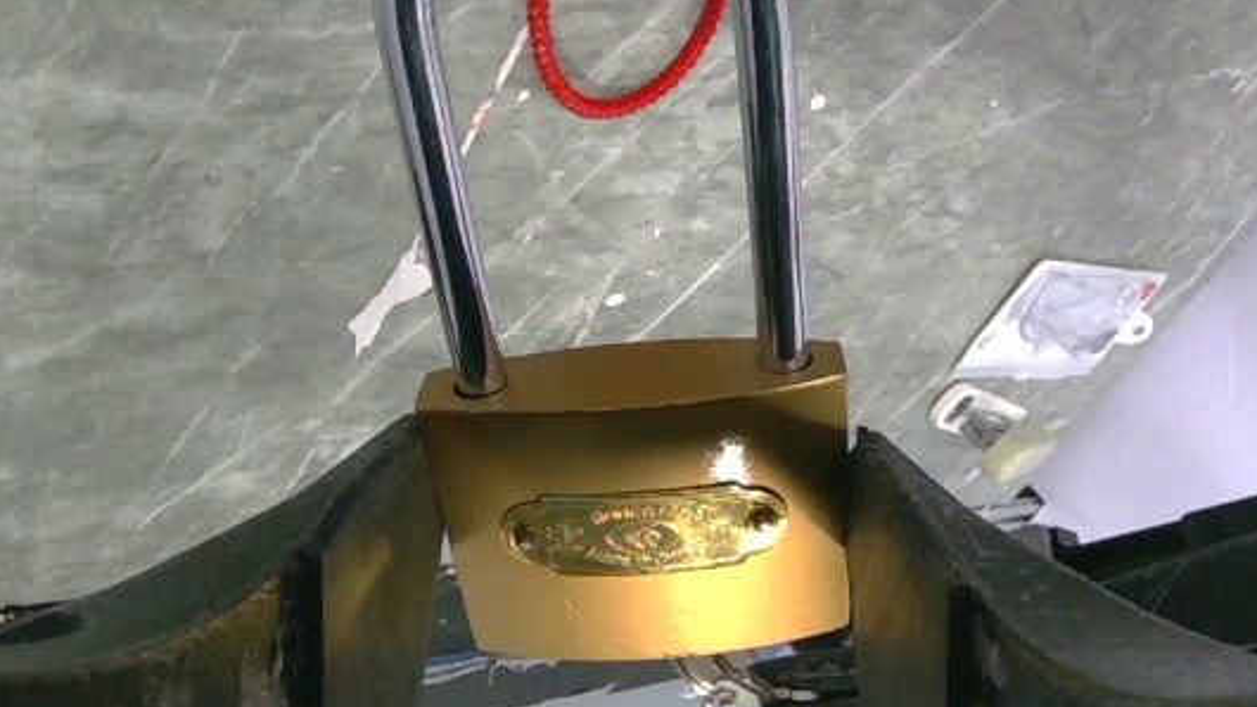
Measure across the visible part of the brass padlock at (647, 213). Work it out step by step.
Physical size ≈ 4.3 cm
Endpoints: (428, 237), (798, 198)
Size in pixels = √((798 - 428)² + (237 - 198)²) = 372 px
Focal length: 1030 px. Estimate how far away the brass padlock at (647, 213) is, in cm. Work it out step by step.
Distance = focal length · physical size / size in pixels = 1030 · 4.3 / 372 = 11.9 cm
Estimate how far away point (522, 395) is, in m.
0.13
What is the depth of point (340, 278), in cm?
28.1
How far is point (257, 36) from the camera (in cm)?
22.3
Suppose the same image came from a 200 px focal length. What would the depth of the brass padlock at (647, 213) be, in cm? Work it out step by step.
Distance = focal length · physical size / size in pixels = 200 · 4.3 / 372 = 2.3 cm
